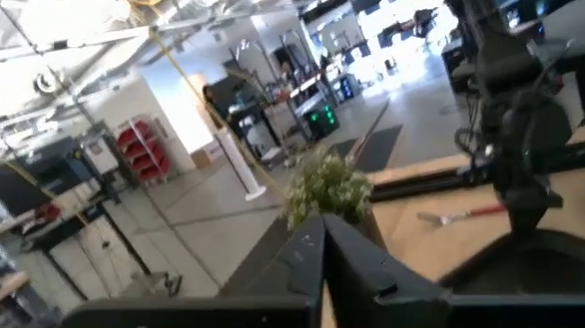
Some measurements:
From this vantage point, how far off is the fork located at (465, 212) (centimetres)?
62
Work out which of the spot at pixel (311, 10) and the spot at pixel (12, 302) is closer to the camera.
spot at pixel (12, 302)
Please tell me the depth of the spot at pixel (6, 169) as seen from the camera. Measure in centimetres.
229
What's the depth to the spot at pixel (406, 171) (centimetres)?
87
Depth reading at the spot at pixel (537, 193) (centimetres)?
41
